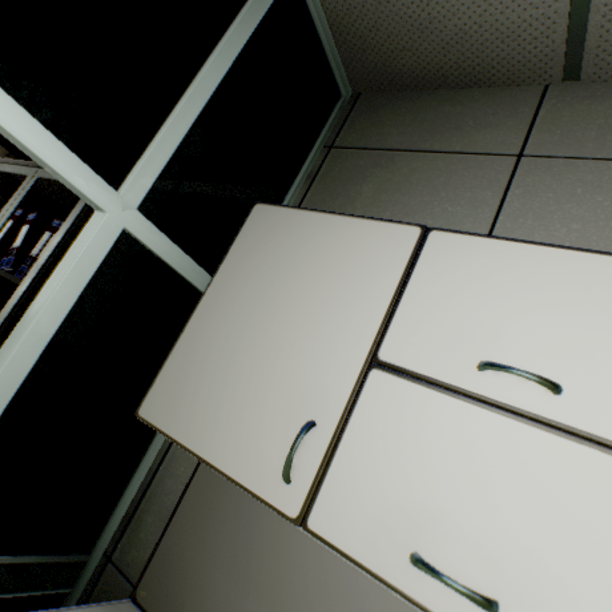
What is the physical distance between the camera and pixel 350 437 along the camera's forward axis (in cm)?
98

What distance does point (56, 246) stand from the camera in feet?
4.84

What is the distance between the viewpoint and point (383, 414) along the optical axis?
98 cm

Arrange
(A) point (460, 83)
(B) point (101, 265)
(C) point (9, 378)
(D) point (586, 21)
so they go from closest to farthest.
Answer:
(C) point (9, 378), (B) point (101, 265), (D) point (586, 21), (A) point (460, 83)

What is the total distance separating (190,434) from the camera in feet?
3.73

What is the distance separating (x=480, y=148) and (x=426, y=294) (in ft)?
3.16

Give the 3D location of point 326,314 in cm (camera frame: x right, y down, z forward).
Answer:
(5, 2, 114)

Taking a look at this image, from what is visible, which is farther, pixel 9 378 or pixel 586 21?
pixel 586 21

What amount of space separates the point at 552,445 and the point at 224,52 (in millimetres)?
1466

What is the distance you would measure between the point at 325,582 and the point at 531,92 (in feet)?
6.22

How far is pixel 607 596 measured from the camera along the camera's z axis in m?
0.73

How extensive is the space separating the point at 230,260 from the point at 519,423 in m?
0.90

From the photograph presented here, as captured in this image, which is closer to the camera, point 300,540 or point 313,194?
point 300,540

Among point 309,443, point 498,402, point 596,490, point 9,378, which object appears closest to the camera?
point 596,490

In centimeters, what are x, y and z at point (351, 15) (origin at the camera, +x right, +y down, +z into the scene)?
(19, -123, 177)

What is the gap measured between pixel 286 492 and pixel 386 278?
57 centimetres

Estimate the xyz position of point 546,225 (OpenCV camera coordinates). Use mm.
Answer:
(787, -271, 1480)

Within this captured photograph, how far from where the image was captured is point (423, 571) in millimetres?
804

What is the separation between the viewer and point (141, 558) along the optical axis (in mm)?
1489

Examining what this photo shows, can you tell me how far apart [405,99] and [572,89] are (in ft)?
2.13

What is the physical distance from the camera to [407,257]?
1.13 m

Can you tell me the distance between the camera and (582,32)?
1522 millimetres

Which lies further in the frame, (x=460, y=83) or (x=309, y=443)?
(x=460, y=83)
